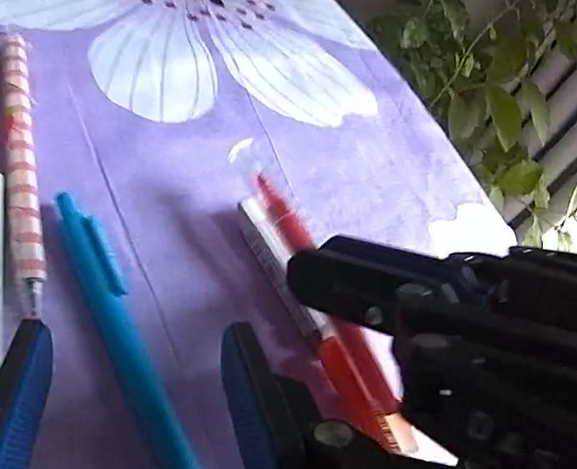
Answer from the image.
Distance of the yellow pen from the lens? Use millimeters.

not found

